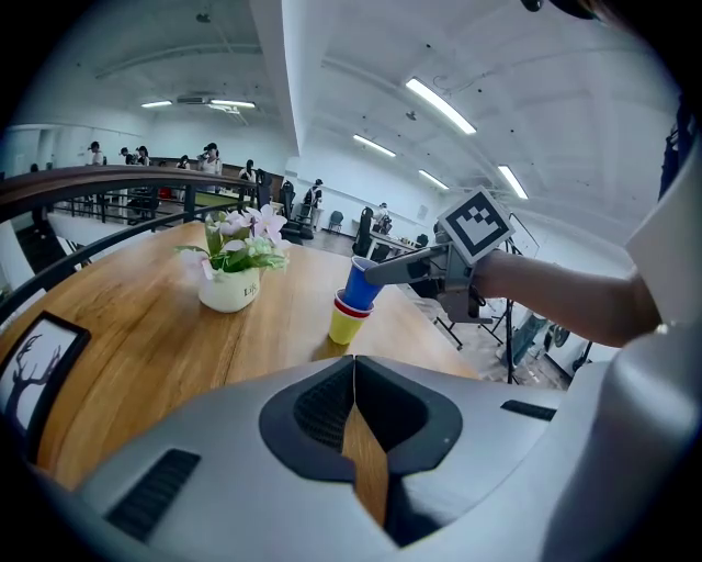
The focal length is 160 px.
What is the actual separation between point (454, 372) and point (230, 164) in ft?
21.06

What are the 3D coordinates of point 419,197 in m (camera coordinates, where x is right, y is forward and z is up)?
(2.482, 5.404, 2.933)

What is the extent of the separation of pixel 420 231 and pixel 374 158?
3031mm

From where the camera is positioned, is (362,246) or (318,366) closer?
(318,366)

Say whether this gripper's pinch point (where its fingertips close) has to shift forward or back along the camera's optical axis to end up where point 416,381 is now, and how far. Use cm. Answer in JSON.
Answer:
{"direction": "back", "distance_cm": 4.3}

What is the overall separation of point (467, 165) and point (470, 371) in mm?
5529

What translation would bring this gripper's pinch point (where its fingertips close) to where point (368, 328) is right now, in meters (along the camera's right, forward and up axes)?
(0.032, 0.273, -0.068)

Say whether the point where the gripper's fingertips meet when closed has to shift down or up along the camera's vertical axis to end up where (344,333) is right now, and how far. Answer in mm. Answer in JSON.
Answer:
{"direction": "down", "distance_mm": 48}

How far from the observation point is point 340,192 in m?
5.11

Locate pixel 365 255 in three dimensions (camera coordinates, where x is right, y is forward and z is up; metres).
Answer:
(0.256, 2.830, 0.393)

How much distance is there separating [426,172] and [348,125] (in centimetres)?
280.5

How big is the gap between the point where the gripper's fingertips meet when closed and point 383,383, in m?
0.04

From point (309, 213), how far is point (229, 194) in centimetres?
299.0

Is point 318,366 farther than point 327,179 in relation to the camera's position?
No

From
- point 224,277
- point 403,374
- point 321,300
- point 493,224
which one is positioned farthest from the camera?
point 321,300

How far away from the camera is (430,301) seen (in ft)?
10.00

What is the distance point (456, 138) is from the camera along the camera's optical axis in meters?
2.61

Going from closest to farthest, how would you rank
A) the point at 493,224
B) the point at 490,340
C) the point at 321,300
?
1. the point at 493,224
2. the point at 321,300
3. the point at 490,340

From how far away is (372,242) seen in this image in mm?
2689

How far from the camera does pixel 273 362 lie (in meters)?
0.22

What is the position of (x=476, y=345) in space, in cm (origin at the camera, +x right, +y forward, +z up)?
(187.2, 202.4, -100.6)

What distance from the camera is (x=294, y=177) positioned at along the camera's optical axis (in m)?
4.64

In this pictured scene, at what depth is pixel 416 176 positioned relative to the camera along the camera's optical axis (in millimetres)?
5126

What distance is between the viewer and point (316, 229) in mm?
5329

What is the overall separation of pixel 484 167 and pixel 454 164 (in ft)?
3.21

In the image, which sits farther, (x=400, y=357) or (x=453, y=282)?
(x=400, y=357)

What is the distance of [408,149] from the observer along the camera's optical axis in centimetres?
407.1
